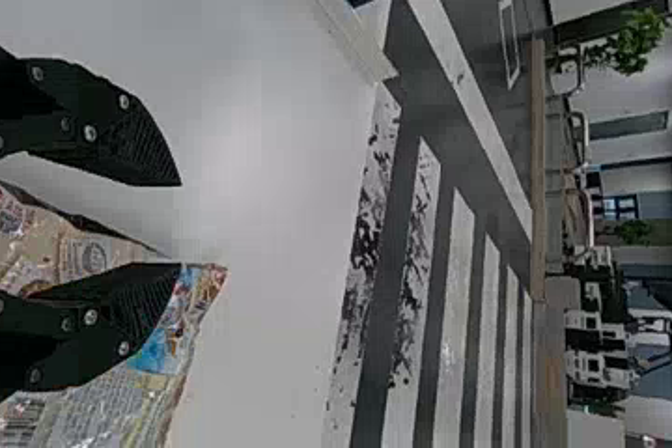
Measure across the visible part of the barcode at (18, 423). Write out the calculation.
Actual size ≈ 1.6 cm
Endpoints: (4, 417), (33, 429)
Size in pixels = √((33 − 4)² + (429 − 417)²) = 31 px
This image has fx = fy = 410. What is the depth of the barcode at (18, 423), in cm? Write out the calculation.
Distance = focal length × actual size / size in pixels = 410 × 1.6 / 31 = 21.2 cm
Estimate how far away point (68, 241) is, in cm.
24.5
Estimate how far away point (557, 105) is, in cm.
726.3
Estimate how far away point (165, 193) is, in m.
0.348
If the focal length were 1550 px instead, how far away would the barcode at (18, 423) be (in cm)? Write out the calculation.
Distance = focal length × actual size / size in pixels = 1550 × 1.6 / 31 = 80.0 cm
